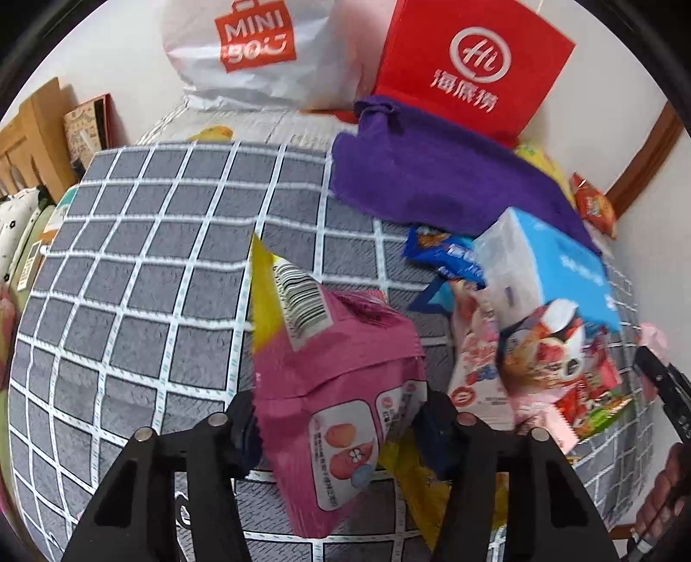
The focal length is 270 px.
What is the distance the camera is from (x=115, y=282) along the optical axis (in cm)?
13.0

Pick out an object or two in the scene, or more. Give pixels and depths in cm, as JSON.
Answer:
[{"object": "tilted magenta packet", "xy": [340, 381], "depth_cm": 7.7}]

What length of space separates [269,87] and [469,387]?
0.356 meters

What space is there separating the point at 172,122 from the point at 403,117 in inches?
11.98

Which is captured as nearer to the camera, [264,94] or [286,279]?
[286,279]

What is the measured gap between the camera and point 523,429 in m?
0.130

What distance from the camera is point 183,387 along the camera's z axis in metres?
0.117

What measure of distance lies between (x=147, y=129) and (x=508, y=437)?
46.0 centimetres

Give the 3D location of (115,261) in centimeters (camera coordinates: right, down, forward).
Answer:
(-16.1, -2.8, 13.7)

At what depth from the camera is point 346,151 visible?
0.570 ft

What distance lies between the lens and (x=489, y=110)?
0.837 ft

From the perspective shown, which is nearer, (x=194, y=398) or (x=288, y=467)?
(x=288, y=467)

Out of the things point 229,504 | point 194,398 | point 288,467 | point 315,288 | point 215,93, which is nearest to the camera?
point 229,504

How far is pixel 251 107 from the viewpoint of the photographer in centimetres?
26.3

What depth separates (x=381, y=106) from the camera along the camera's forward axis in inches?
9.35

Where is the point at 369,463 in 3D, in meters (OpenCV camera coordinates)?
(0.009, 0.054, 0.076)

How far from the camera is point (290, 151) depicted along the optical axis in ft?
0.682

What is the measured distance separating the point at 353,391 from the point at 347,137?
0.585 feet
